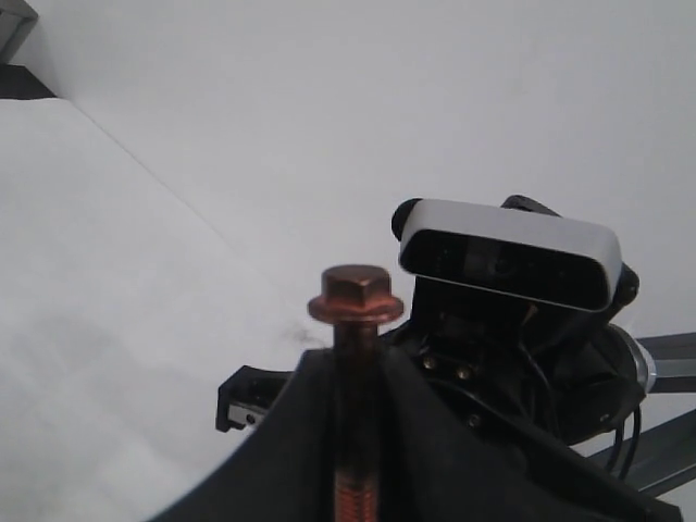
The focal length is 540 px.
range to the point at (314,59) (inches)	23.4
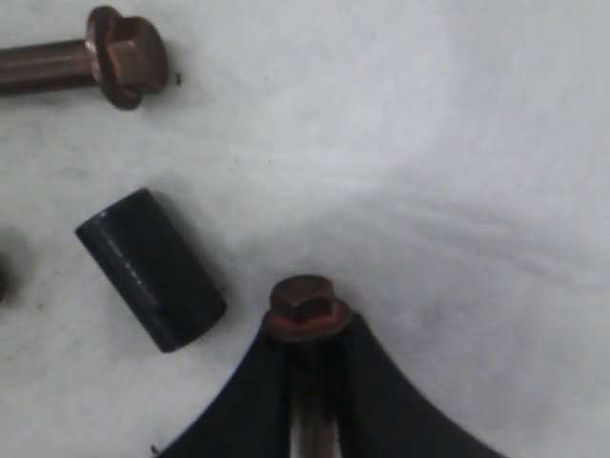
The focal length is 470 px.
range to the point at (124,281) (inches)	3.9
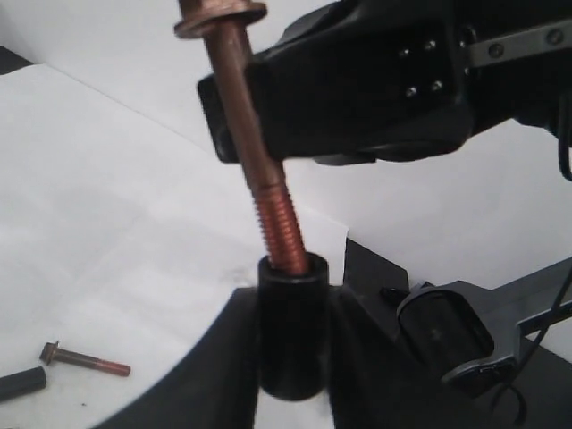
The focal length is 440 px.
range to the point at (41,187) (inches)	20.0
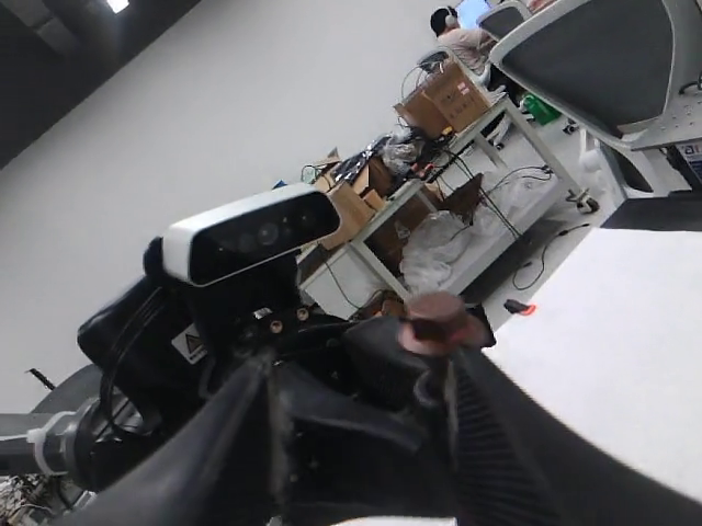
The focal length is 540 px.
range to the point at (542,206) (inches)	117.3
